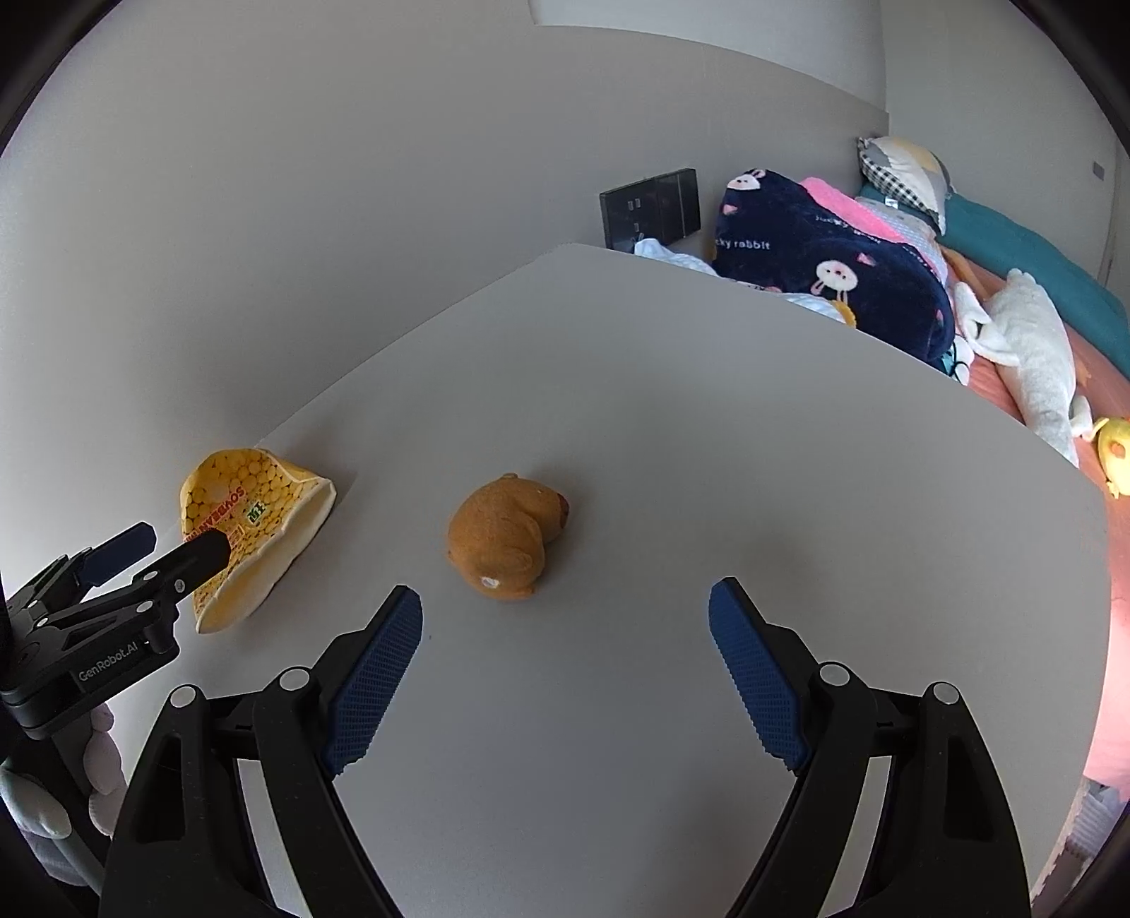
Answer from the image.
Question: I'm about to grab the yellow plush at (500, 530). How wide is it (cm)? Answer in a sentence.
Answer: The width across the yellow plush at (500, 530) works out to 3.4cm.

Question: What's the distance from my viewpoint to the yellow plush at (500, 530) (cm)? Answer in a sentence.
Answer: From where the picture was taken, the yellow plush at (500, 530) is about 14.3cm away.

